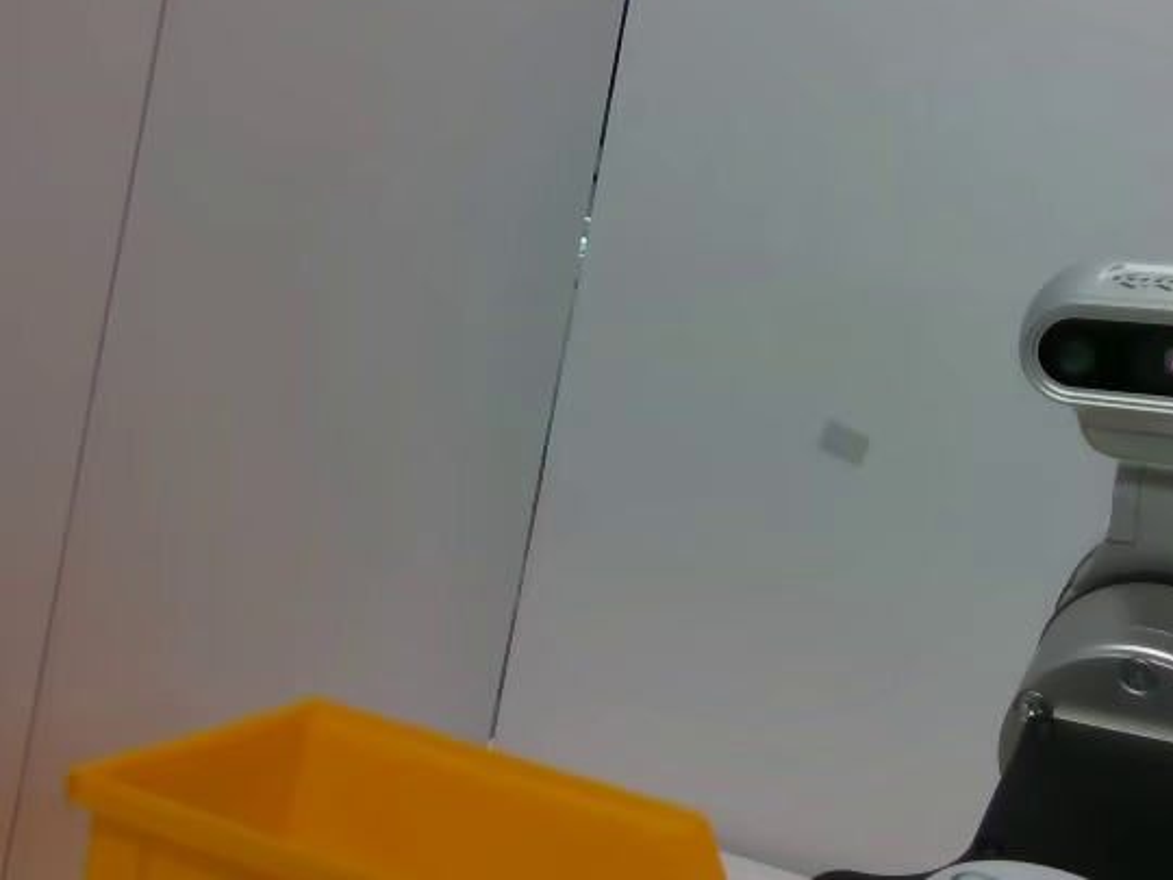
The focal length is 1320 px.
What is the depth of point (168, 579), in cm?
55.7
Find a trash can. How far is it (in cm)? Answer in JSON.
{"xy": [372, 796], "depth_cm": 54.6}
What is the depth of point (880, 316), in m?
0.819
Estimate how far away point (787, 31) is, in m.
0.840
